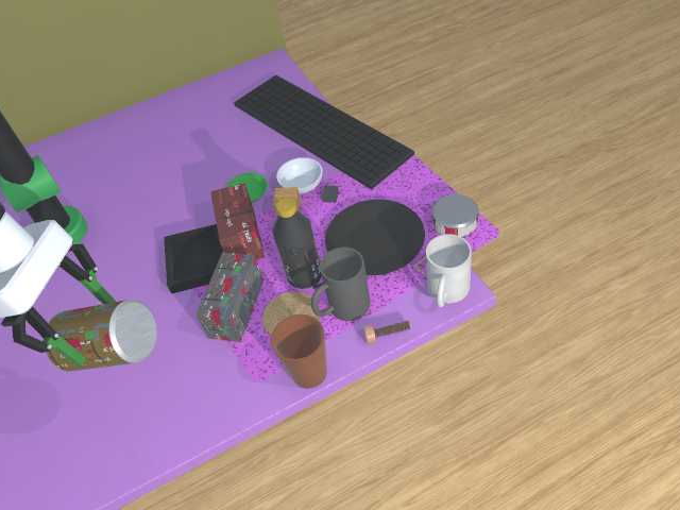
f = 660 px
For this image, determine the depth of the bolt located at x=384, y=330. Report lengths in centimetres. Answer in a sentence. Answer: Relative to the camera, the bolt located at x=384, y=330 sits at a depth of 108.1 cm.
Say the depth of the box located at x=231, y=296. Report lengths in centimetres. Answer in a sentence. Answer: Seen from the camera, the box located at x=231, y=296 lies at a depth of 109.9 cm.
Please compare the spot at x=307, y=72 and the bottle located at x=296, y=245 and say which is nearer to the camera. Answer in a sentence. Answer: Out of the spot at x=307, y=72 and the bottle located at x=296, y=245, closest to the camera is the bottle located at x=296, y=245.
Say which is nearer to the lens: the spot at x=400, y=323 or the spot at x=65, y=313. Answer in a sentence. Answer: When the spot at x=400, y=323 and the spot at x=65, y=313 are compared by distance to the camera, the closer is the spot at x=65, y=313.
